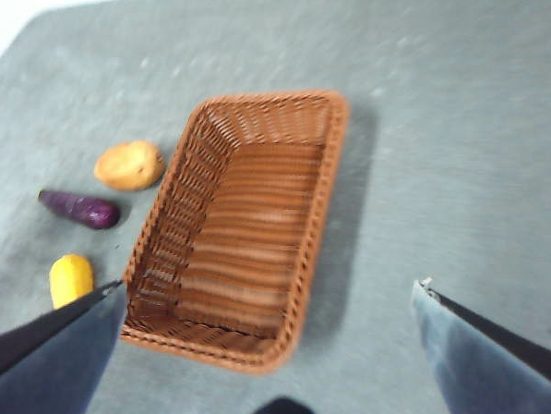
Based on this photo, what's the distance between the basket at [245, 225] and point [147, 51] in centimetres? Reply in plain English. The segment joining the basket at [245, 225] and point [147, 51] has a length of 41 centimetres.
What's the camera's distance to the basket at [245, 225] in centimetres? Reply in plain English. The camera sees the basket at [245, 225] at a depth of 47 centimetres.
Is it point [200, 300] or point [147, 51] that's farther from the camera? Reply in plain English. Measured from the camera, the farther of point [200, 300] and point [147, 51] is point [147, 51].
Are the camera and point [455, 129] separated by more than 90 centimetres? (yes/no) no
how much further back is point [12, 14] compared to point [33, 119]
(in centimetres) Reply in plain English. Relative to point [33, 119], point [12, 14] is further back by 17 centimetres.
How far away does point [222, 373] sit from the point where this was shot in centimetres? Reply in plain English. Looking through the camera, point [222, 373] is about 40 centimetres away.
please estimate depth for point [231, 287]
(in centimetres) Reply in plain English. The camera is separated from point [231, 287] by 43 centimetres.
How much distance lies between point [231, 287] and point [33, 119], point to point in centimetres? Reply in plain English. The vector from point [231, 287] to point [33, 119] has a length of 52 centimetres.
